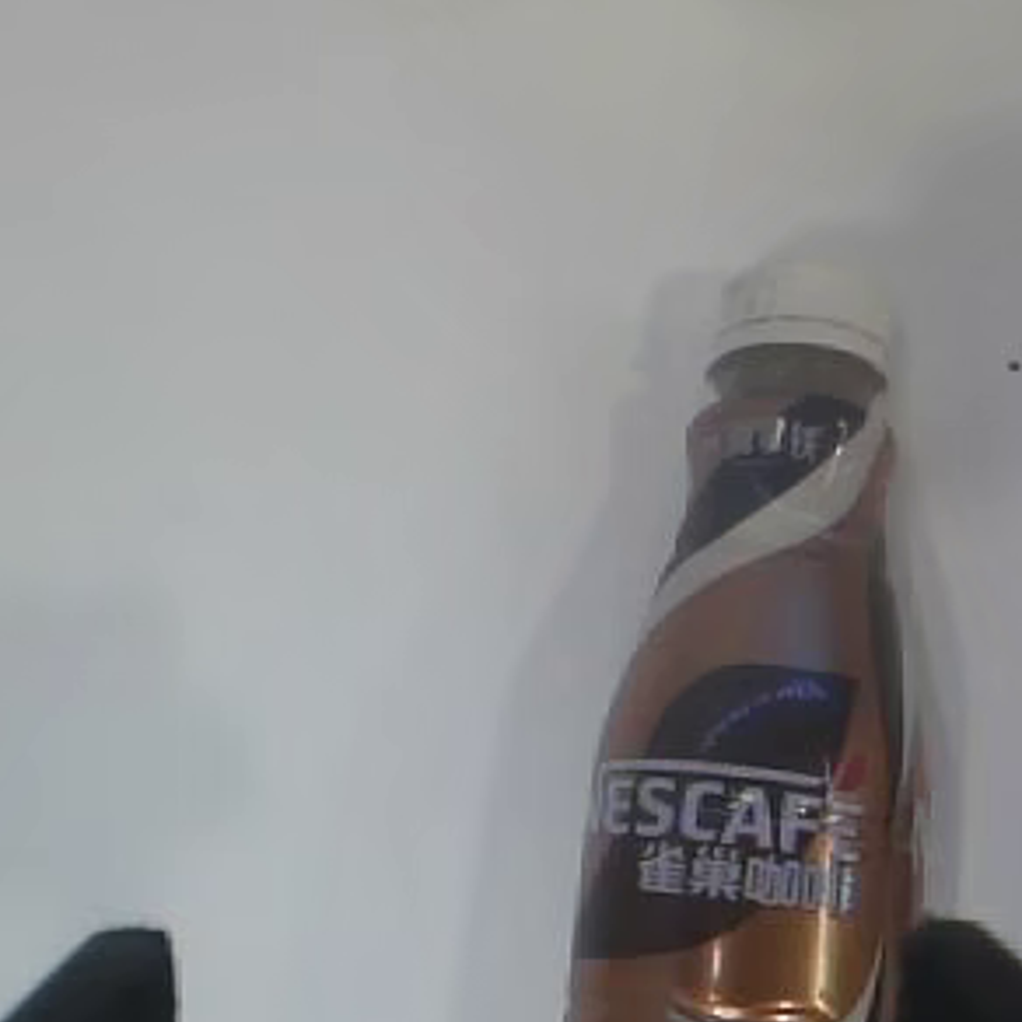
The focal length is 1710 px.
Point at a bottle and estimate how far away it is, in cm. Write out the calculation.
Position in the image: (750, 852)
Edge pixels: (610, 723), (919, 757)
Span in pixels = √((919 − 610)² + (757 − 723)²) = 311 px
Physical span ≈ 5.2 cm
Depth = focal length × physical span ÷ span in pixels = 1710 × 5.2 ÷ 311 = 28.6 cm
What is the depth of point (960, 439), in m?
0.335
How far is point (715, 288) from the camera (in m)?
0.346
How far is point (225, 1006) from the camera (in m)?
0.336
